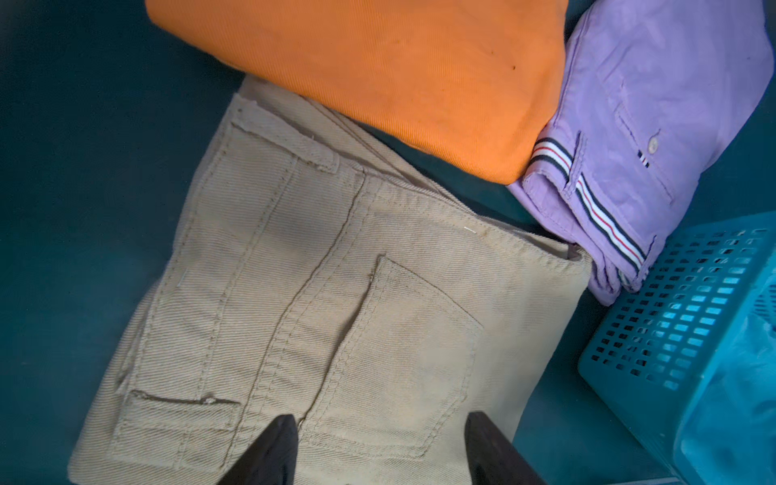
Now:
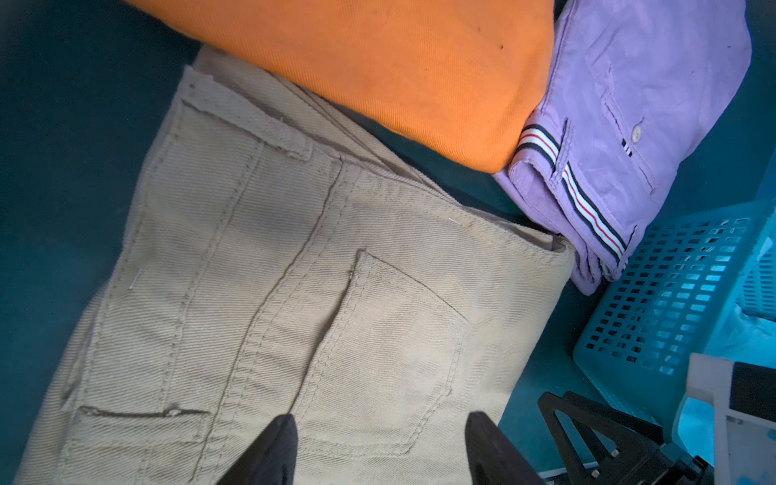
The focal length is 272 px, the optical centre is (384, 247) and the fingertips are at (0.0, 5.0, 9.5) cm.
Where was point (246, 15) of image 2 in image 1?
[286, 49]
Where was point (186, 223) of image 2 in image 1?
[228, 228]
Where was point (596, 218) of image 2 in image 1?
[613, 228]
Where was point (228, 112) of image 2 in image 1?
[269, 132]
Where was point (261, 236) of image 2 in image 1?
[292, 241]
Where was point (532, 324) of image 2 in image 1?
[548, 332]
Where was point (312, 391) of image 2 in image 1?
[333, 388]
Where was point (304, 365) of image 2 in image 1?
[326, 363]
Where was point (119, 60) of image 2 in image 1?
[177, 90]
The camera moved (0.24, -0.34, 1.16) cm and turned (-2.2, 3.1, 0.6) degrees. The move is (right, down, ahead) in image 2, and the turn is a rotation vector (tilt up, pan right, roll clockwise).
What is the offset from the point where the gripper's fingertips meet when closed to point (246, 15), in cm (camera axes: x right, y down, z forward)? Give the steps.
Same point in image 1: (286, 49)
Lens distortion: small
With the camera's turn undone = (286, 49) rotated by (2.2, -3.1, -0.6) degrees = (264, 29)
Disparity in x = 264 - 246 = 18 px
Pixels from centre = 264 - 384 = -120 px
Depth = (focal length * move right - pixels from centre * move ahead) / disparity = (272 * 0.24 - (-120) * 1.16) / 18 = (65.28 - (-139.2)) / 18 = 204.48 / 18 = 11.4 cm
Right of the camera ≈ -5.9 cm
Down from the camera ≈ -9.2 cm
From the fingertips = (right, down, depth) - fingertips = (-5.9, -9.2, 11.4) - (0.0, 5.0, 9.5) = (-5.9, -14.2, 1.9) cm
Between the fingers? no
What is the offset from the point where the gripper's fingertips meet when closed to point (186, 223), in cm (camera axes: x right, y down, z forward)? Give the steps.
Same point in image 1: (228, 228)
Lens distortion: small
With the camera's turn undone = (228, 228) rotated by (2.2, -3.1, -0.6) degrees = (207, 218)
Disparity in x = 207 - 186 = 21 px
Pixels from centre = 207 - 384 = -177 px
Depth = (focal length * move right - pixels from centre * move ahead) / disparity = (272 * 0.24 - (-177) * 1.16) / 21 = (65.28 - (-205.32)) / 21 = 270.6 / 21 = 12.9 cm
Right of the camera = (x - centre x) * depth / focal length = (186 - 384) * 12.9 / 272 = -9.4 cm
Down from the camera = (y - centre y) * depth / focal length = (223 - 247) * 12.9 / 272 = -1.1 cm
From the fingertips = (right, down, depth) - fingertips = (-9.4, -1.1, 12.9) - (0.0, 5.0, 9.5) = (-9.4, -6.1, 3.4) cm
Between the fingers? no
